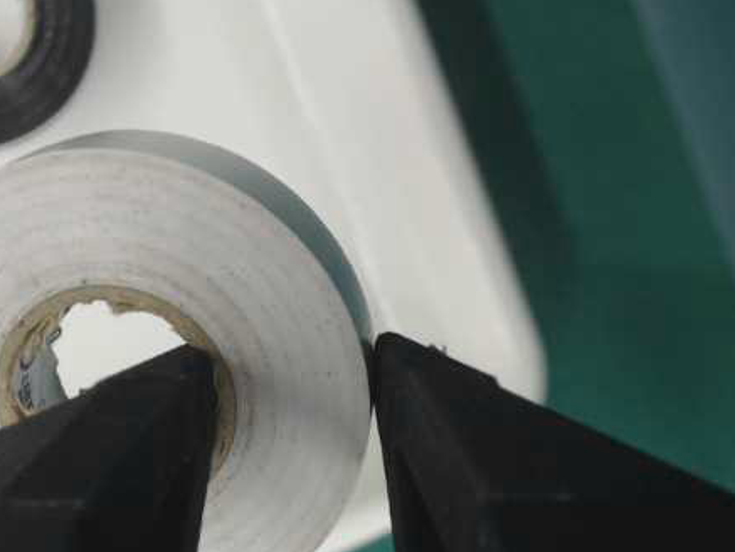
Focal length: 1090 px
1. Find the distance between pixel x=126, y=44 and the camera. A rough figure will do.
29 cm
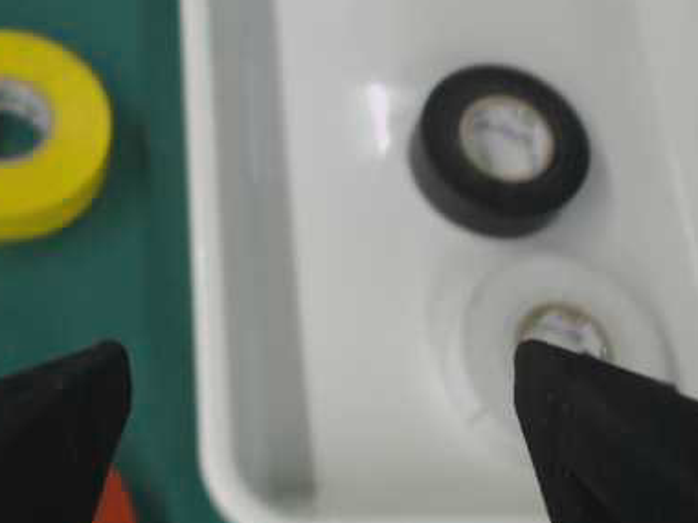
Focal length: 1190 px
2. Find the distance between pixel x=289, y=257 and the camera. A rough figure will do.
43 cm
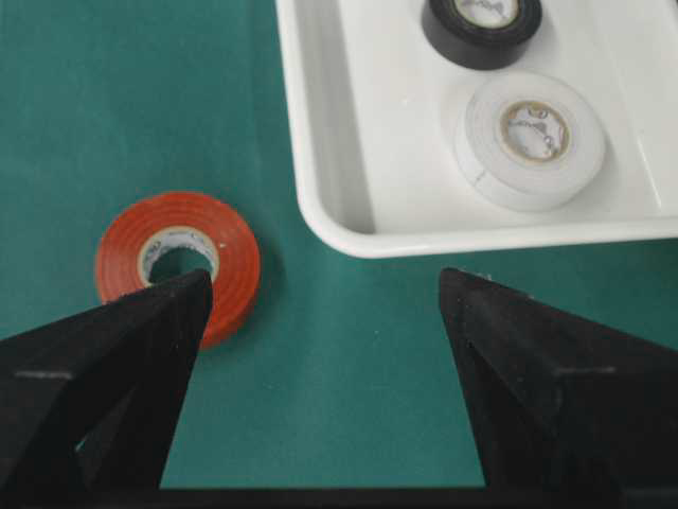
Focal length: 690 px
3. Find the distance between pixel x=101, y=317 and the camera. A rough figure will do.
12 cm
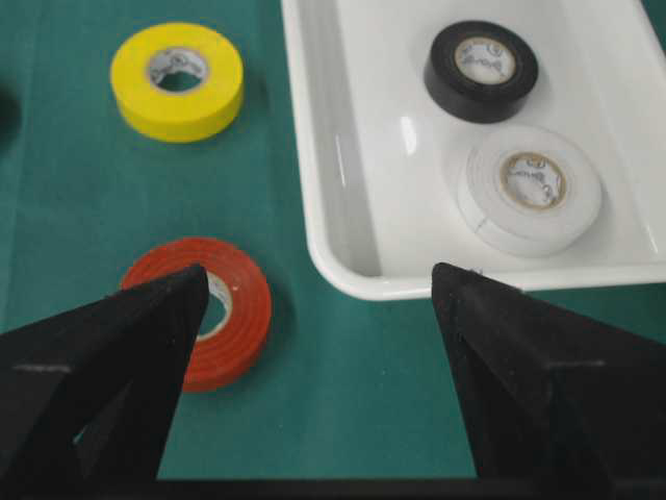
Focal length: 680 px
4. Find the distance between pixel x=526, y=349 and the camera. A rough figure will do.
10 cm
